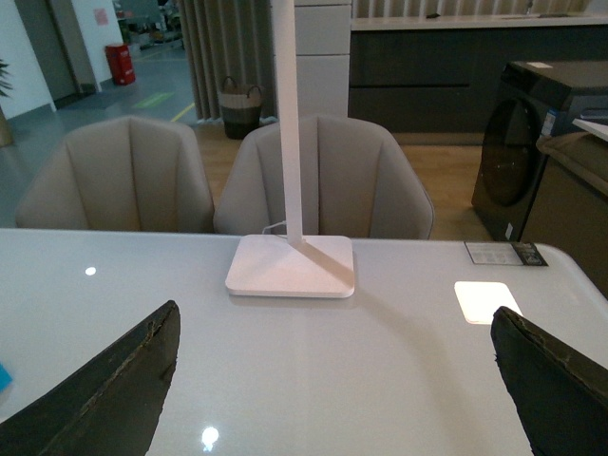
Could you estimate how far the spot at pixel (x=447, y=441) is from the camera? 43.5 centimeters
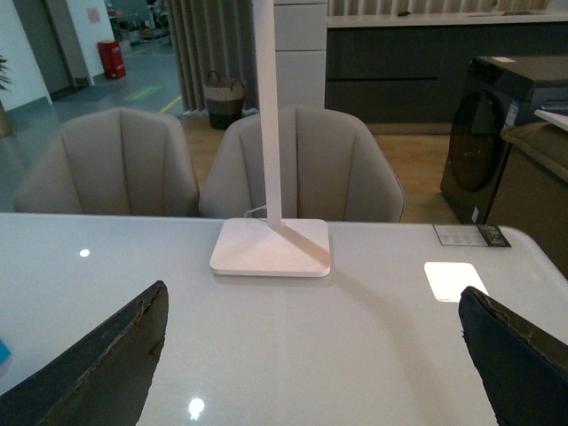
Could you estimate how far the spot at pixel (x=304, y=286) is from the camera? 62.6 centimeters
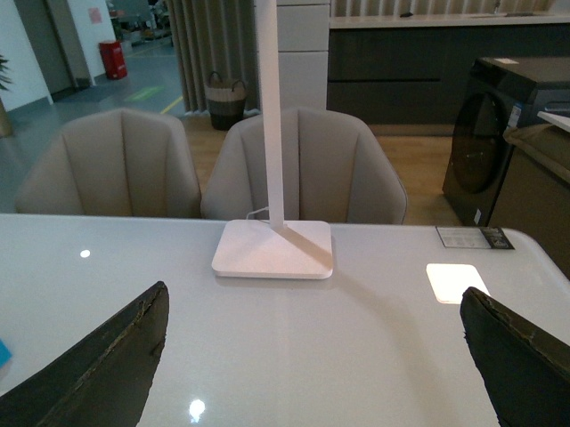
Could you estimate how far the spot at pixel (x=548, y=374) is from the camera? 7.0 centimeters
